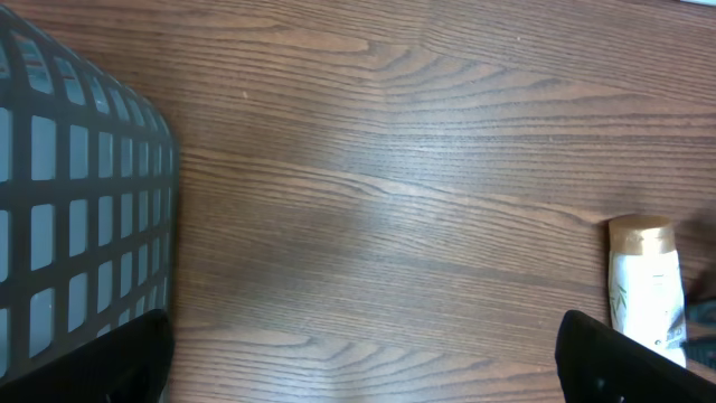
Work out how much the end effector should move sideways and vertically to point at the grey plastic basket at <91, 161>. Tell me briefly.
Move 13.3 cm to the left and 1.1 cm up.
Advance the TCP 5 cm along its approach direction: would it remain short of the grey plastic basket at <91, 161>? Write 1 for yes and 0 for no.
1
